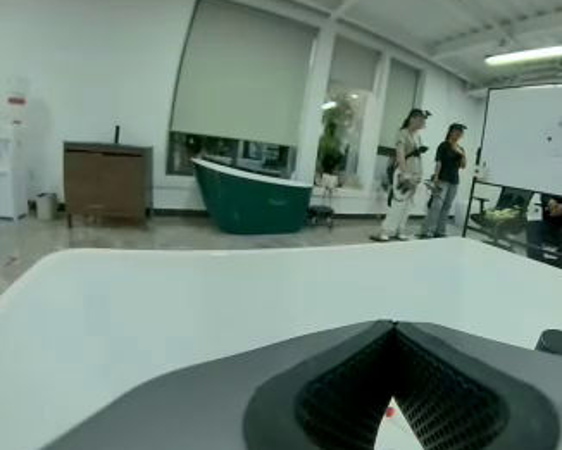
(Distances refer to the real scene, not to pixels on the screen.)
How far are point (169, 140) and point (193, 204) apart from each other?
0.752 metres

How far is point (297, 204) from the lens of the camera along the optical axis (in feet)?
9.047

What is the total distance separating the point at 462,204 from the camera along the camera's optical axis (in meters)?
3.534

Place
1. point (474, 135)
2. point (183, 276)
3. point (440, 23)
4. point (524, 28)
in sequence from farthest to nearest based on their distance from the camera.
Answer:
point (474, 135) > point (440, 23) > point (524, 28) > point (183, 276)

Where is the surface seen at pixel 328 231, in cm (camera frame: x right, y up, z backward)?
(53.2, -8.4, -301.2)

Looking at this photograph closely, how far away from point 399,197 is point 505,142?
1268mm

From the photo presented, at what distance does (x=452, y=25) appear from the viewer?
2.194m

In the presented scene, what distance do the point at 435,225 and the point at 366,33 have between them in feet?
9.271

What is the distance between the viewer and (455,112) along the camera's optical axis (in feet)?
11.692

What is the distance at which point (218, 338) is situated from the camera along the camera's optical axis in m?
0.632

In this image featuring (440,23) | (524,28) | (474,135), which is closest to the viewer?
(524,28)

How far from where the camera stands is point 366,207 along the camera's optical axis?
368.7 cm

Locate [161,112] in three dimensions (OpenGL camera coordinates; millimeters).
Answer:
(-1372, 1157, -2837)

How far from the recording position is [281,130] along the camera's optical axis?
3231 millimetres

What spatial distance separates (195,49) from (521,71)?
15.036ft

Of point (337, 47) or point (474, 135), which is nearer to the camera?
point (337, 47)

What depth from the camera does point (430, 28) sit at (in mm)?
2468

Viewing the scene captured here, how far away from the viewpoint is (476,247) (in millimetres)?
852

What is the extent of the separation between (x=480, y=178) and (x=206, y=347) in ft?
7.302

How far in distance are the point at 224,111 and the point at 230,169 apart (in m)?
0.811

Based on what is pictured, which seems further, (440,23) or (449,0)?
(440,23)

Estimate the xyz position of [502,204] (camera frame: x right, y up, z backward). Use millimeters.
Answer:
(2459, 188, -2214)

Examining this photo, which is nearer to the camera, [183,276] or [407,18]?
[183,276]
